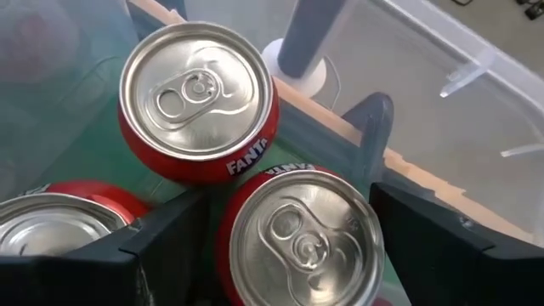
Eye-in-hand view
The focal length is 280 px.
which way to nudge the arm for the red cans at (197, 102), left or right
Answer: Left.
